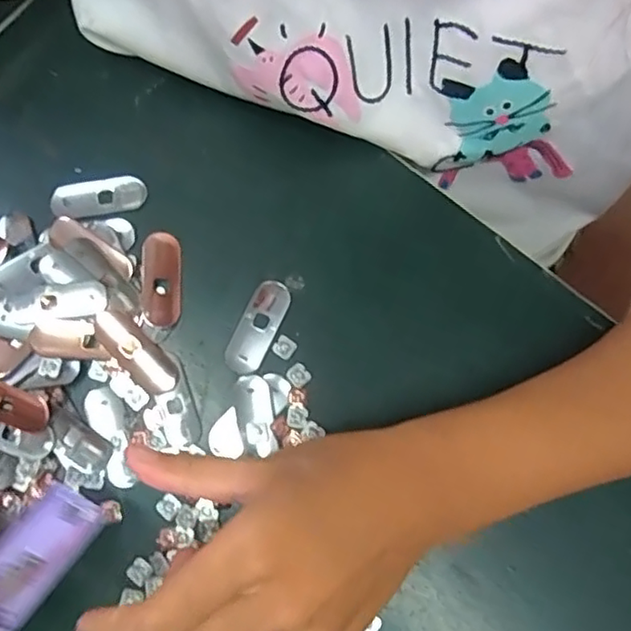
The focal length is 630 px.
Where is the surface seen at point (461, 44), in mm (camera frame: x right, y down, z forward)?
(66, -122, 284)

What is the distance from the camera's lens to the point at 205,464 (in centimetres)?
25.0

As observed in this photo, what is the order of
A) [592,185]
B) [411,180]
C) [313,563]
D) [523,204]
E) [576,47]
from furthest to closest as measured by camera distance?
1. [523,204]
2. [592,185]
3. [411,180]
4. [576,47]
5. [313,563]

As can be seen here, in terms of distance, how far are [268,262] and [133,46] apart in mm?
134

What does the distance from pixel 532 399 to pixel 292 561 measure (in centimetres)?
12.4

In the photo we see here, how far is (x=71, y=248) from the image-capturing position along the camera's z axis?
1.054 ft

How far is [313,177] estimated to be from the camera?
34.0 cm

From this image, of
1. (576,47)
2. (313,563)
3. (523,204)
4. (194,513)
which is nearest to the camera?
(313,563)

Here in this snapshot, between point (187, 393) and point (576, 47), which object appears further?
point (187, 393)

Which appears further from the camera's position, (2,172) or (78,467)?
(2,172)

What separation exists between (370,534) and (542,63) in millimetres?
213

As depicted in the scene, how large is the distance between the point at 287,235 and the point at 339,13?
0.111m

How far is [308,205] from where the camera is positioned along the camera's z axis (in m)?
0.338

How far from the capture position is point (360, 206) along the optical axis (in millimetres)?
336

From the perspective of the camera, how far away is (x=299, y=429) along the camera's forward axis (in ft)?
1.020

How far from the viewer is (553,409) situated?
265 millimetres

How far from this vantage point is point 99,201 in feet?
1.102

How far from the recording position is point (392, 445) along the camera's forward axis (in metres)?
0.259

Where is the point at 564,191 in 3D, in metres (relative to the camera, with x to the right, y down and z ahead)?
(0.172, -0.086, 0.433)

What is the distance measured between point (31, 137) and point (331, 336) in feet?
0.651

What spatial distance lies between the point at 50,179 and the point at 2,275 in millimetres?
59

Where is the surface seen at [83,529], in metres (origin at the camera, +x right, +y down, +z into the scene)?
(-0.096, 0.088, 0.260)

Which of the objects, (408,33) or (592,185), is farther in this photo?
(592,185)
